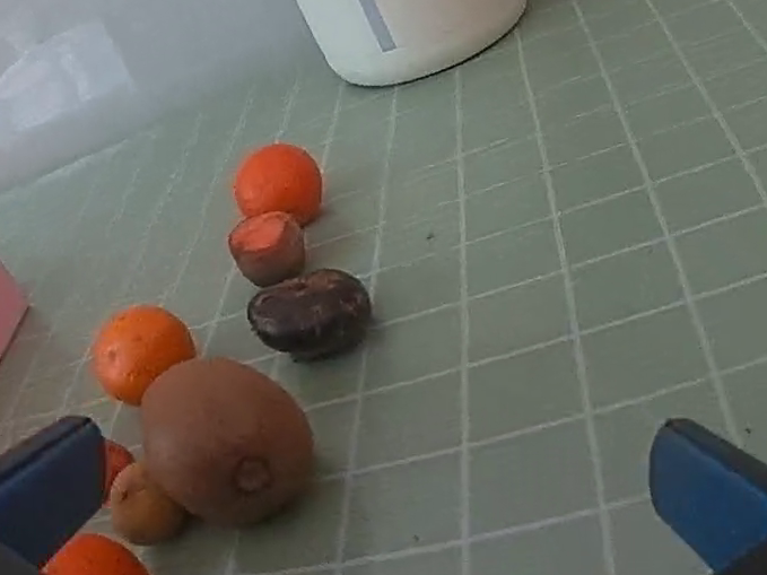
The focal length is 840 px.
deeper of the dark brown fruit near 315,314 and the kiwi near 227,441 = dark brown fruit
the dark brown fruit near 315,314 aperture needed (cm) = 4.1
